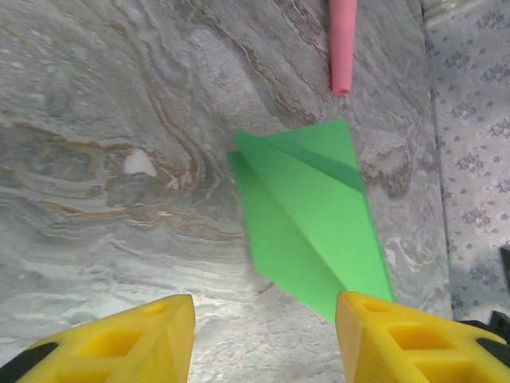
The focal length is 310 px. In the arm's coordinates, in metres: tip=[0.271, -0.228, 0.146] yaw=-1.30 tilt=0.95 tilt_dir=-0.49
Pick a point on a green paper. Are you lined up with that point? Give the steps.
Green paper: at (314, 242)
Spot straight below the gripper: (111, 279)
Gap right in the image ≈ 0.113 m
Gap up in the image ≈ 0.023 m
Image right, in the arm's axes = (cos(yaw), sin(yaw)) = (cos(-1.30), sin(-1.30)) = (0.267, -0.964)
Image up, in the arm's axes = (-sin(yaw), cos(yaw)) = (0.964, 0.267)
Move = gap right · image right + gap up · image up = 0.113 · (0.267, -0.964) + 0.023 · (0.964, 0.267) = (0.052, -0.103) m
Goal = tip + move = (0.271, -0.228) + (0.052, -0.103) = (0.323, -0.331) m
Length of the move = √(0.052² + (-0.103)²) = 0.115 m
Lined up (within 0.02 m)? 0.115 ≥ 0.02, so no
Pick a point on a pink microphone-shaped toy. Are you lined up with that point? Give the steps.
Pink microphone-shaped toy: at (340, 49)
Spot straight below the gripper: (111, 279)
Gap right in the image ≈ 0.223 m
Gap up in the image ≈ 0.247 m
Image right, in the arm's axes = (cos(yaw), sin(yaw)) = (cos(-1.30), sin(-1.30)) = (0.267, -0.964)
Image up, in the arm's axes = (-sin(yaw), cos(yaw)) = (0.964, 0.267)
Move = gap right · image right + gap up · image up = 0.223 · (0.267, -0.964) + 0.247 · (0.964, 0.267) = (0.298, -0.149) m
Goal = tip + move = (0.271, -0.228) + (0.298, -0.149) = (0.569, -0.377) m
Length of the move = √(0.298² + (-0.149)²) = 0.333 m
Lined up (within 0.02 m)? 0.333 ≥ 0.02, so no
